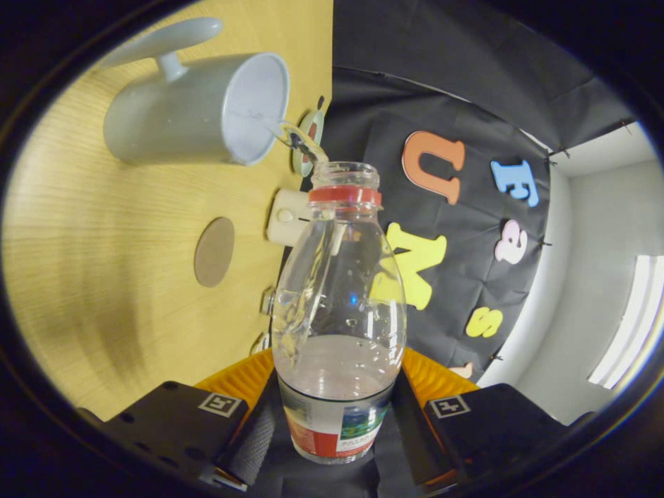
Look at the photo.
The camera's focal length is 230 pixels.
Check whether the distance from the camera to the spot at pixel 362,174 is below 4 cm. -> Nope.
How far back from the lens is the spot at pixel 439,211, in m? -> 0.864 m.
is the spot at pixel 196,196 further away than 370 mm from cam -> Nope.
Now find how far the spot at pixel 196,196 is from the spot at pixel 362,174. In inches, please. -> 6.5 in.
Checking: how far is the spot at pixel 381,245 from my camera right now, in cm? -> 9.3 cm.
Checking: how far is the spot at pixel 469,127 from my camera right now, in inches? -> 31.4 in.
